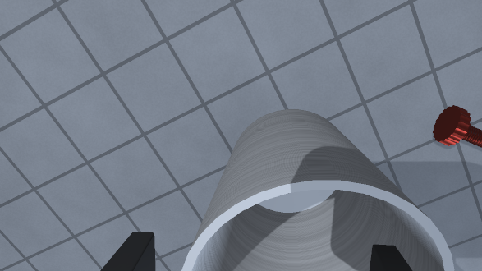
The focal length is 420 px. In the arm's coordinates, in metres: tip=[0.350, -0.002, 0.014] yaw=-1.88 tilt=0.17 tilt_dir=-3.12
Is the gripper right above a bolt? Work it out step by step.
Bolt: at (460, 128)
Going straight down, the gripper lands at: (257, 155)
Error right in the picture ≈ 0.094 m
Error up in the picture ≈ 0.025 m
Picture right, in the arm's axes = (cos(yaw), sin(yaw)) = (cos(-1.88), sin(-1.88)) = (-0.304, -0.953)
Picture up, in the arm's axes = (-sin(yaw), cos(yaw)) = (0.953, -0.304)
Move = error right * picture right + error up * picture up = 0.094 * (-0.304, -0.953) + 0.025 * (0.953, -0.304) = (-0.005, -0.097) m
Target = tip + move = (0.350, -0.002) + (-0.005, -0.097) = (0.345, -0.099) m
Length of the move = sqrt((-0.005)^2 + (-0.097)^2) = 0.097 m
Lined up (within 0.02 m)? 0.097 >= 0.02, so no
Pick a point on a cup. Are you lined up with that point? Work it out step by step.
Cup: at (301, 241)
Going straight down, the gripper lands at: (257, 155)
Error right in the picture ≈ 0.024 m
Error up in the picture ≈ -0.036 m
Picture right, in the arm's axes = (cos(yaw), sin(yaw)) = (cos(-1.88), sin(-1.88)) = (-0.304, -0.953)
Picture up, in the arm's axes = (-sin(yaw), cos(yaw)) = (0.953, -0.304)
Move = error right * picture right + error up * picture up = 0.024 * (-0.304, -0.953) + (-0.036) * (0.953, -0.304) = (-0.042, -0.012) m
Target = tip + move = (0.350, -0.002) + (-0.042, -0.012) = (0.308, -0.014) m
Length of the move = sqrt((-0.042)^2 + (-0.012)^2) = 0.044 m
Lined up (within 0.02 m)? 0.044 >= 0.02, so no
